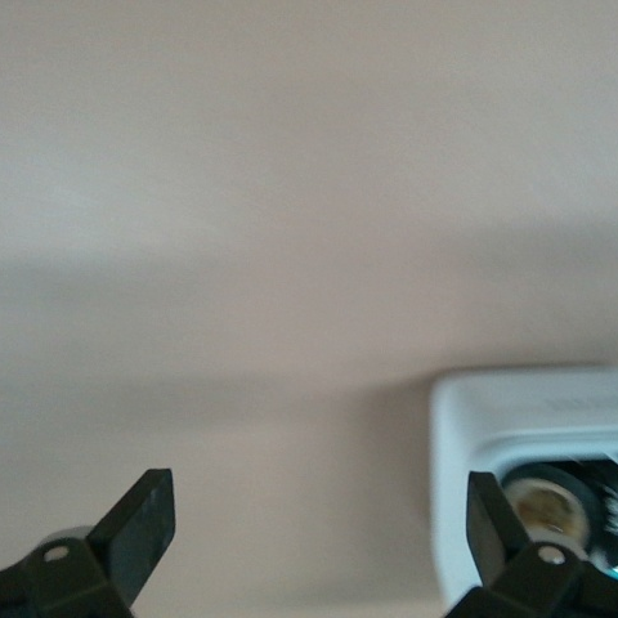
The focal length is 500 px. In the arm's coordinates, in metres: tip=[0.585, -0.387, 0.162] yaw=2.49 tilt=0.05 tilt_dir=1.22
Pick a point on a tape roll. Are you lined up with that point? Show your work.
Tape roll: pixel (541, 504)
Where the gripper would land: (332, 373)
Offset right in the image ≈ 0.096 m
Offset up in the image ≈ -0.034 m
Image right, in the arm's axes = (cos(yaw), sin(yaw)) = (cos(2.49), sin(2.49)) = (-0.795, 0.606)
Image up, in the arm's axes = (-sin(yaw), cos(yaw)) = (-0.606, -0.795)
Move = offset right · image right + offset up · image up = 0.096 · (-0.795, 0.606) + (-0.034) · (-0.606, -0.795) = (-0.056, 0.085) m
Goal = tip + move = (0.585, -0.387) + (-0.056, 0.085) = (0.529, -0.302) m
Distance to move = √((-0.056)² + 0.085²) = 0.102 m
Lined up (within 0.02 m)? 0.102 ≥ 0.02, so no
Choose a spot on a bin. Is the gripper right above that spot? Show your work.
Bin: pixel (580, 412)
Where the gripper would land: (332, 373)
Offset right in the image ≈ 0.124 m
Offset up in the image ≈ 0.001 m
Image right, in the arm's axes = (cos(yaw), sin(yaw)) = (cos(2.49), sin(2.49)) = (-0.795, 0.606)
Image up, in the arm's axes = (-sin(yaw), cos(yaw)) = (-0.606, -0.795)
Move = offset right · image right + offset up · image up = 0.124 · (-0.795, 0.606) + 0.001 · (-0.606, -0.795) = (-0.099, 0.074) m
Goal = tip + move = (0.585, -0.387) + (-0.099, 0.074) = (0.486, -0.313) m
Distance to move = √((-0.099)² + 0.074²) = 0.124 m
Lined up (within 0.02 m)? 0.124 ≥ 0.02, so no
